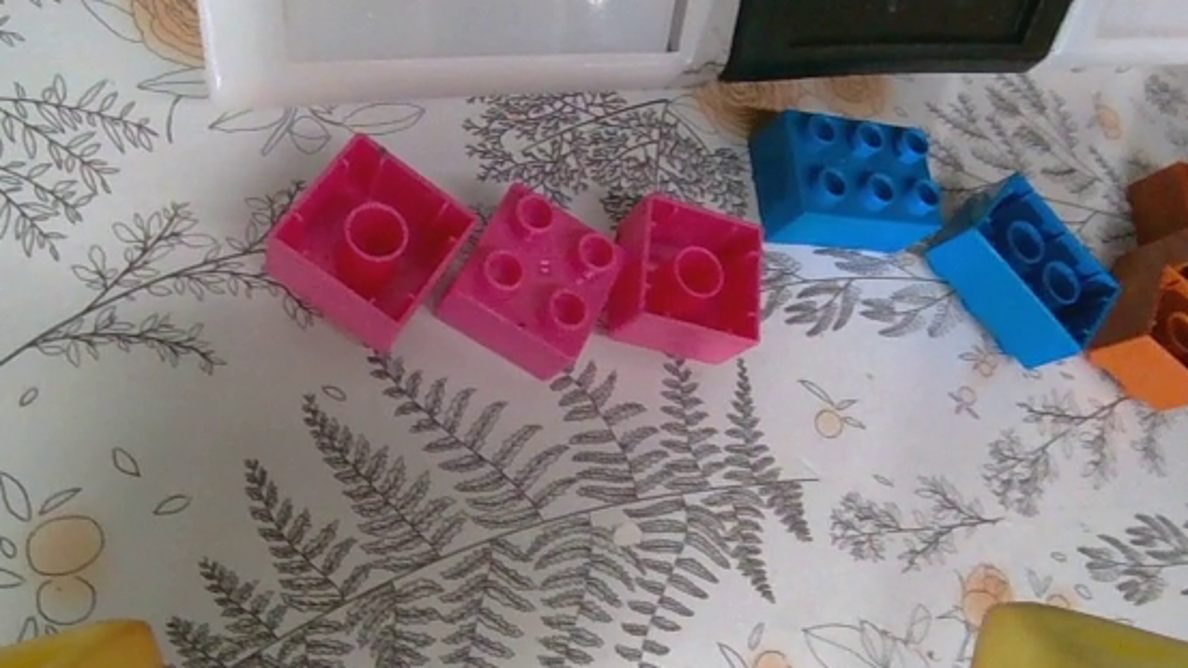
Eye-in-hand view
Query: So how long's the blue lego at pixel <1019, 267>?
Result: ~5.2 cm.
Query: check: width of the blue lego at pixel <1019, 267> < 2 cm?
Result: No.
Query: How wide do my fingers need to spread to hold the small magenta-pink lego brick at pixel <368, 239>?
Result: ~3.2 cm.
